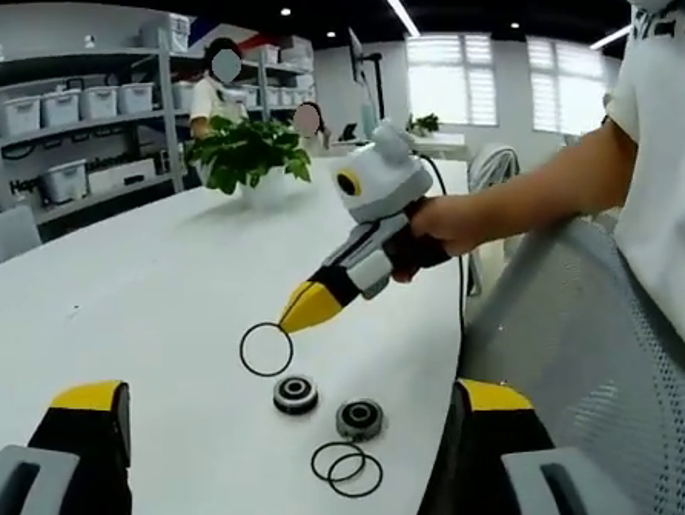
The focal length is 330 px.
The distance between the camera and the spot at pixel (175, 492) comes out to 19 centimetres.
The distance between the camera and the spot at pixel (541, 279) comes out to 30 centimetres.
Straight-line distance, the spot at pixel (332, 225) to the spot at pixel (529, 56): 573 centimetres.
The range from the camera to the spot at pixel (438, 40) is 462 centimetres.
Relative to the camera, the spot at pixel (332, 225) sits at a depth of 81 centimetres.
In this image, the depth of the spot at pixel (258, 328) is roughly 42 centimetres.
The distance of the spot at pixel (552, 145) from the spot at pixel (175, 492) is about 616 centimetres.
